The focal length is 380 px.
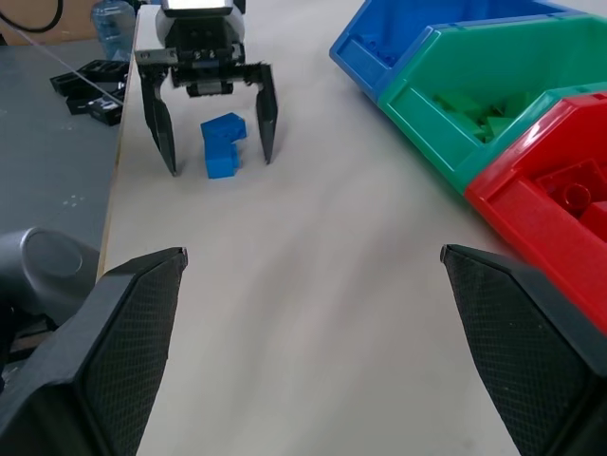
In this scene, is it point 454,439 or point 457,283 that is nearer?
point 457,283

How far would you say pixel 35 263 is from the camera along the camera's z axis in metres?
0.355

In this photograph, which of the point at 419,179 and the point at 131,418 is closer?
the point at 131,418

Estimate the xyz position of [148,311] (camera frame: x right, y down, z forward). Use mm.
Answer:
(-31, 17, 76)

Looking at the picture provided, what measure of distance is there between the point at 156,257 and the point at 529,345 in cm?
7.8

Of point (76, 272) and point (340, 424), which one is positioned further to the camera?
point (76, 272)

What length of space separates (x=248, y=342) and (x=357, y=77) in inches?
9.53

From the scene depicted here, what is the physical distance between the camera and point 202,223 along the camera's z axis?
0.232 meters

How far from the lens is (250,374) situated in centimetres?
15.9

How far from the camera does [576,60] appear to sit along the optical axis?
0.961 feet

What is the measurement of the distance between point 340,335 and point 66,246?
13.36 inches

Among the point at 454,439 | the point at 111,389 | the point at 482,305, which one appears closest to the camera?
the point at 111,389

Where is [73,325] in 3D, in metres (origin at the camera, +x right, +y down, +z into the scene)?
(-0.037, 0.017, 0.061)

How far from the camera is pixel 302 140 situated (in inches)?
11.83

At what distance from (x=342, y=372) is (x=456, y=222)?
0.389 feet

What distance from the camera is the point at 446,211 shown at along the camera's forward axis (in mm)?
231

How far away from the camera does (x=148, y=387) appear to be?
75mm

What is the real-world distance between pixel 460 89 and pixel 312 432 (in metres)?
0.266

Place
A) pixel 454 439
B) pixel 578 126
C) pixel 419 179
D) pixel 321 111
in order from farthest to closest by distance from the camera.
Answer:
pixel 321 111, pixel 419 179, pixel 578 126, pixel 454 439

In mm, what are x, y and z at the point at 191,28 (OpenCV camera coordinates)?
(-78, -143, 270)

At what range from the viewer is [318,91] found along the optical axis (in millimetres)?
363

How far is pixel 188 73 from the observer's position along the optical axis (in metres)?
0.272
